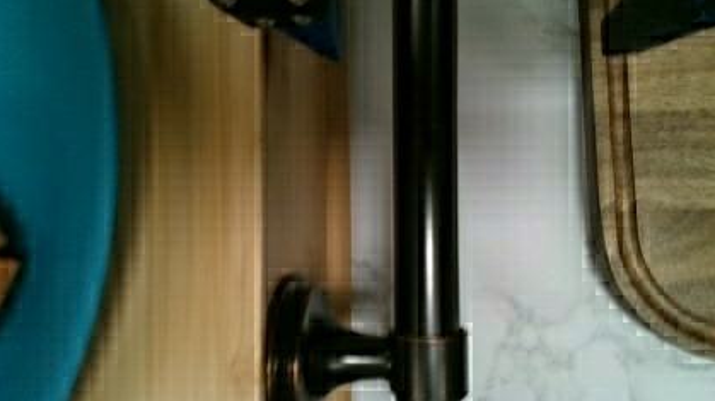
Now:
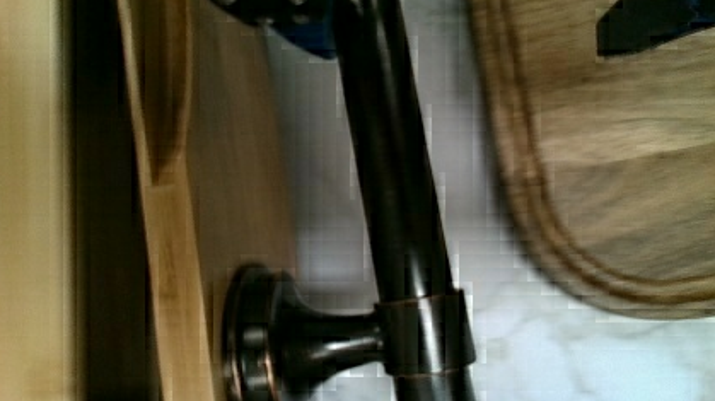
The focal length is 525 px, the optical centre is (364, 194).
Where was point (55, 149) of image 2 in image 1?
[258, 184]
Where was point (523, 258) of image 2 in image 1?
[604, 285]
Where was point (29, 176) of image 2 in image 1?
[235, 204]
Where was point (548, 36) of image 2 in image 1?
[661, 78]
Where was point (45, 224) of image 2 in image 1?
[246, 247]
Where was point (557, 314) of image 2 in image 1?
[624, 337]
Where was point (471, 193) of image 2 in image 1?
[560, 215]
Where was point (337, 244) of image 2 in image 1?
hidden
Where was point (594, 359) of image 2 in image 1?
[652, 381]
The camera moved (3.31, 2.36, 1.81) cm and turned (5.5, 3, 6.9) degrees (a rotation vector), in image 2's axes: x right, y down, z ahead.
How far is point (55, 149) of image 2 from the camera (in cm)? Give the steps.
Same point in image 1: (258, 184)
Lens distortion: small
Corrected for the turn = (258, 184) rotated by (-5.5, -3, -6.9) degrees = (231, 249)
Parallax in x = 231 - 55 = 176 px
Pixels from centre = 231 - 364 = -133 px
Depth = (focal length · move right - pixels from centre · move ahead) / parallax = (525 · 3.31 - (-133) · 1.81) / 176 = (1737.75 - (-240.73)) / 176 = 1978.48 / 176 = 11.2 cm
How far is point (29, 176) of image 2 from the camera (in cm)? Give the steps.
Same point in image 1: (235, 204)
Lens distortion: small
Corrected for the turn = (235, 204) rotated by (-5.5, -3, -6.9) degrees = (210, 273)
Parallax in x = 210 - 29 = 181 px
Pixels from centre = 210 - 364 = -154 px
Depth = (focal length · move right - pixels from centre · move ahead) / parallax = (525 · 3.31 - (-154) · 1.81) / 181 = (1737.75 - (-278.74)) / 181 = 2016.49 / 181 = 11.1 cm
